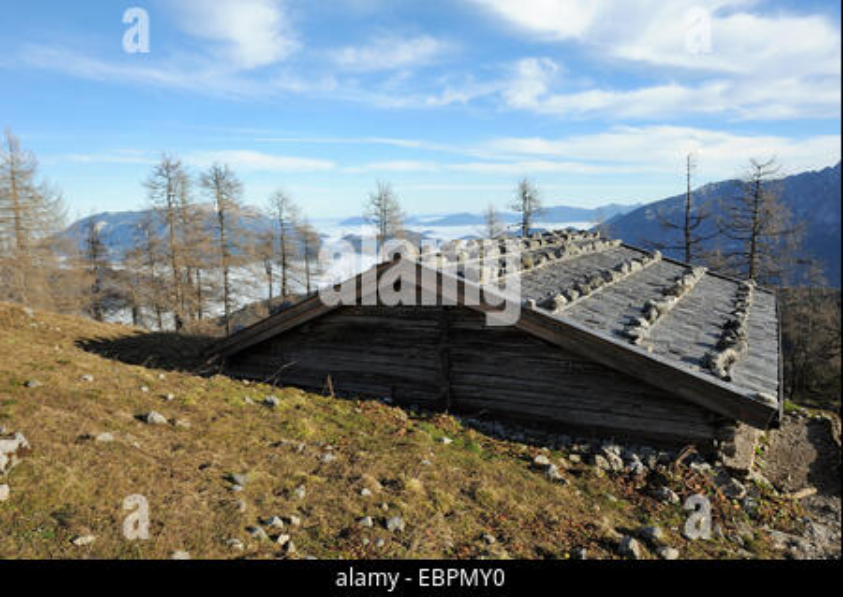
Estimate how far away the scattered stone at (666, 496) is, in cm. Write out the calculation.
Endpoints: (653, 490), (680, 500)
Physical size ≈ 38.8 cm
Apparent size = sqrt((680 - 653)^2 + (500 - 490)^2) = 29 px
Focal length ≈ 490 px
Distance = focal length * physical size / apparent size = 490 * 38.8 / 29 = 655.6 cm
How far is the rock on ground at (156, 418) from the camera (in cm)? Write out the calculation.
Endpoints: (141, 416), (167, 419)
Physical size ≈ 36.6 cm
Apparent size = sqrt((167 - 141)^2 + (419 - 416)^2) = 26 px
Distance = focal length * physical size / apparent size = 490 * 36.6 / 26 = 689.8 cm
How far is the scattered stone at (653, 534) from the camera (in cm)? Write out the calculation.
Endpoints: (639, 534), (664, 534)
Physical size ≈ 27.8 cm
Apparent size = 664 - 639 = 25 px
Distance = focal length * physical size / apparent size = 490 * 27.8 / 25 = 544.9 cm
